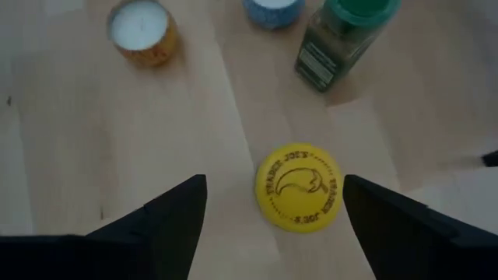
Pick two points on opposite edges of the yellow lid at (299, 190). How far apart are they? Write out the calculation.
Actual size ~ 5.2 cm
Endpoints: (299, 143), (299, 232)
Size in the image = 232 - 143 = 89 px
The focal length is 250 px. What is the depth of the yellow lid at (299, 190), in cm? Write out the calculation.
Distance from the camera = focal length * actual size / size in the image = 250 * 5.2 / 89 = 14.6 cm
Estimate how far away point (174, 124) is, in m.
0.260
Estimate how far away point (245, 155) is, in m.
0.255
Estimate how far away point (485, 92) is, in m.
0.268
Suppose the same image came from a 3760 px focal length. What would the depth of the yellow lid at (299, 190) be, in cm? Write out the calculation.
Distance from the camera = focal length * actual size / size in the image = 3760 * 5.2 / 89 = 219.7 cm
